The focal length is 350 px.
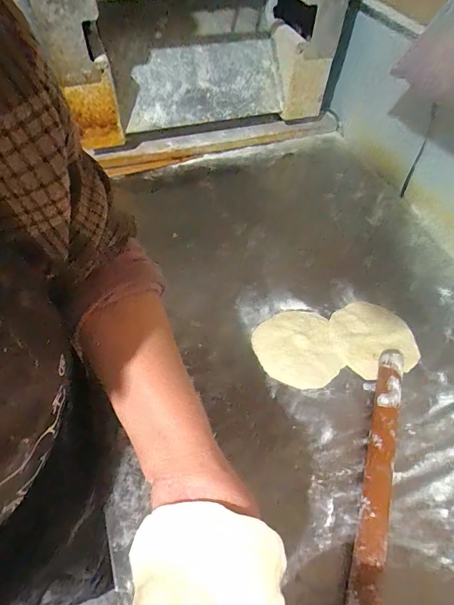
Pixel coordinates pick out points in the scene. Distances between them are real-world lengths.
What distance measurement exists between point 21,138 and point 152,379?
0.18 meters

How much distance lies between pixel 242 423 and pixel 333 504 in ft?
0.40

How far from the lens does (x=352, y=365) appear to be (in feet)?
1.48

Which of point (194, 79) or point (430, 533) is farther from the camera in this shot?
point (194, 79)

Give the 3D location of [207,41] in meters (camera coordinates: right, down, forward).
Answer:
(-0.036, -0.470, 0.630)

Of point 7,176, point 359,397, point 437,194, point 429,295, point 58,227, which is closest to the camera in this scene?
point 7,176

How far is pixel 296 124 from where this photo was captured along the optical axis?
74.7 centimetres

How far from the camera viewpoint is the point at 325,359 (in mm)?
453

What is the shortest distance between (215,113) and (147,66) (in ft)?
0.46

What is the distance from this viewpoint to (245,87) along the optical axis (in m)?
0.66

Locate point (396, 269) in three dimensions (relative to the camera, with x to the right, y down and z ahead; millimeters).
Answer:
(271, -53, 558)

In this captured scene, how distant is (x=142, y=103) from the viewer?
62.4cm

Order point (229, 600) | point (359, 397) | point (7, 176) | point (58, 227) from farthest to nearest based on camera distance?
point (359, 397), point (229, 600), point (58, 227), point (7, 176)

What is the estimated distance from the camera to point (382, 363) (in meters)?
0.43

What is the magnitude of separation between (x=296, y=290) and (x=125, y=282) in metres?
0.30

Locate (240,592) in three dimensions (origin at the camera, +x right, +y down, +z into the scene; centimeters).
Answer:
(0.9, 19.6, 23.6)

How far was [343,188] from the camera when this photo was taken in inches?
26.06

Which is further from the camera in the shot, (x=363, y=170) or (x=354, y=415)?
(x=363, y=170)

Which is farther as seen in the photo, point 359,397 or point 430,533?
point 359,397

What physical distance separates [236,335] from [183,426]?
22.6 cm

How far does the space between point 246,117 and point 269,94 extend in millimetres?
63

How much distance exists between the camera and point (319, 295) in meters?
0.52

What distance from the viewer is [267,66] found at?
2.196 ft
